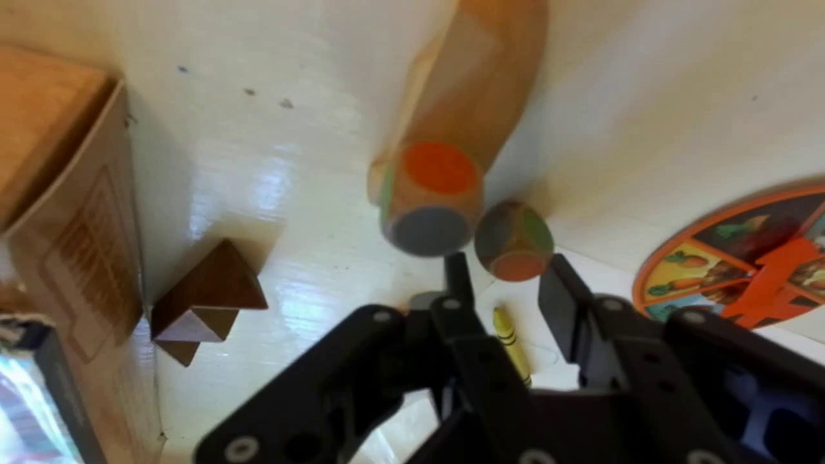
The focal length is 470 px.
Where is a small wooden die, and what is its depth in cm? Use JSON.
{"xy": [513, 241], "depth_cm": 13.8}
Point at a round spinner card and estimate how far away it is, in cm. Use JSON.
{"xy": [741, 264], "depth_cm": 17.4}
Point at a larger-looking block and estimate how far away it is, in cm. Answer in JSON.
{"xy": [434, 206], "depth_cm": 9.2}
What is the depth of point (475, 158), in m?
0.104
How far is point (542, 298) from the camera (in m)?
0.167
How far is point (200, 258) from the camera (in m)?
0.175
